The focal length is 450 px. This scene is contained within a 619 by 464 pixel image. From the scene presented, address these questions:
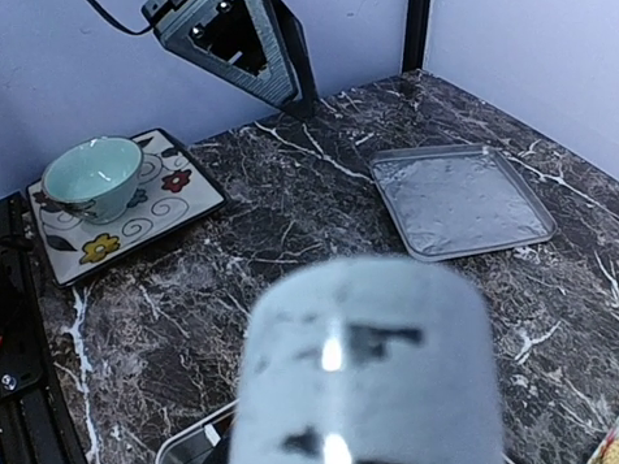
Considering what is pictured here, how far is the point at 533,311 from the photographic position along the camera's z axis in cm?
38.6

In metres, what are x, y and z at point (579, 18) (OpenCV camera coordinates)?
(0.382, -0.301, 0.500)

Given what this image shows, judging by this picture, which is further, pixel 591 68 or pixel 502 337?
pixel 591 68

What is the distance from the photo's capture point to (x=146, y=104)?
577 millimetres

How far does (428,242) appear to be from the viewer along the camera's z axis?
0.451 m

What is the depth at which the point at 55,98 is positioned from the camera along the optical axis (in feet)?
1.627

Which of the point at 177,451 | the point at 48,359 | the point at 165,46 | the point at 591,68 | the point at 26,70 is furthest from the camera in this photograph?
the point at 591,68

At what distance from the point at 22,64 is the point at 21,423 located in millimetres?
406

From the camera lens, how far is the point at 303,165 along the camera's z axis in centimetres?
55.5

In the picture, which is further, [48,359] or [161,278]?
[161,278]

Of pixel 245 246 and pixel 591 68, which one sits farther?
pixel 591 68

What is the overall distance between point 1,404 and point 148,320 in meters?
0.164

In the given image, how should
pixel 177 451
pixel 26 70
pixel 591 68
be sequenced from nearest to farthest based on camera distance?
pixel 177 451, pixel 26 70, pixel 591 68

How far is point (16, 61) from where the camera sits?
0.438m

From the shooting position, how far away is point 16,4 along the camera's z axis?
0.398 m

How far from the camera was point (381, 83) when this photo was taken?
0.725m

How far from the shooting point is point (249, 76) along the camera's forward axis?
23.2cm

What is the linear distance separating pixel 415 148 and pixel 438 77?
27.1 cm

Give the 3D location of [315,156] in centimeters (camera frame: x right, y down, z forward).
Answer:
(0.7, -9.7, 57.0)

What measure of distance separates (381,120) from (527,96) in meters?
0.253

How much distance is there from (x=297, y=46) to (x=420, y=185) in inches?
11.41

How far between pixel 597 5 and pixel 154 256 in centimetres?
65.0

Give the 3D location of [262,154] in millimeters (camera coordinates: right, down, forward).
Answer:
(-62, -101, 573)
